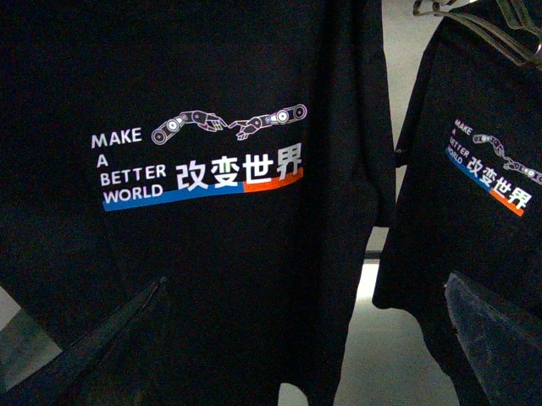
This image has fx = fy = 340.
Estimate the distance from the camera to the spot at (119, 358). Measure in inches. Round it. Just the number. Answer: 3
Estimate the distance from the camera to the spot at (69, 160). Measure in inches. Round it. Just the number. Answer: 13
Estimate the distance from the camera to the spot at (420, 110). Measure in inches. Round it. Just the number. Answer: 31
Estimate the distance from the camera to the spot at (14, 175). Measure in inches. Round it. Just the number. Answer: 13
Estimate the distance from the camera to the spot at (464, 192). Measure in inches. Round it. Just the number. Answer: 27
